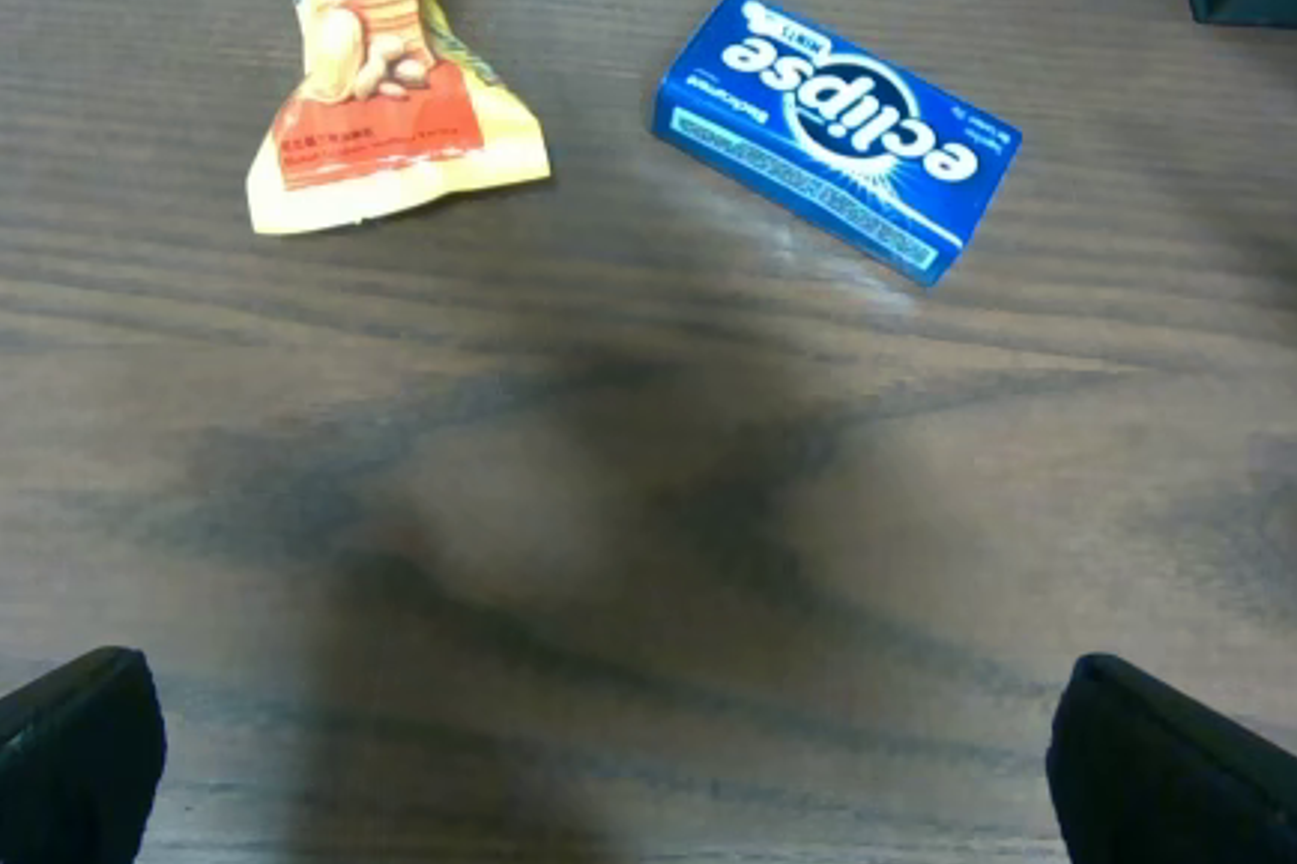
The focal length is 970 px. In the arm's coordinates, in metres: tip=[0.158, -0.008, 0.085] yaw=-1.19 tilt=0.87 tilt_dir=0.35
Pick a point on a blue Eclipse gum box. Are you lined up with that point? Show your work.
Blue Eclipse gum box: at (802, 115)
Where the gripper would land if lowered straight down: (568, 741)
Offset right in the picture: about 0.049 m
Offset up in the picture: about 0.129 m
Picture right, in the arm's axes = (cos(yaw), sin(yaw)) = (cos(-1.19), sin(-1.19)) = (0.372, -0.928)
Picture up, in the arm's axes = (-sin(yaw), cos(yaw)) = (0.928, 0.372)
Move = offset right * picture right + offset up * picture up = 0.049 * (0.372, -0.928) + 0.129 * (0.928, 0.372) = (0.138, 0.003) m
Goal = tip + move = (0.158, -0.008) + (0.138, 0.003) = (0.296, -0.005) m
Length of the move = sqrt(0.138^2 + 0.003^2) = 0.138 m
Lined up (within 0.02 m)? 0.138 >= 0.02, so no
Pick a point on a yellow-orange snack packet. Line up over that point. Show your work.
Yellow-orange snack packet: at (401, 124)
Where the gripper would land if lowered straight down: (568, 741)
Offset right in the picture: about -0.039 m
Offset up in the picture: about 0.123 m
Picture right, in the arm's axes = (cos(yaw), sin(yaw)) = (cos(-1.19), sin(-1.19)) = (0.372, -0.928)
Picture up, in the arm's axes = (-sin(yaw), cos(yaw)) = (0.928, 0.372)
Move = offset right * picture right + offset up * picture up = -0.039 * (0.372, -0.928) + 0.123 * (0.928, 0.372) = (0.100, 0.082) m
Goal = tip + move = (0.158, -0.008) + (0.100, 0.082) = (0.258, 0.074) m
Length of the move = sqrt(0.100^2 + 0.082^2) = 0.129 m
Lined up to begin with (within 0.02 m)? 0.129 >= 0.02, so no
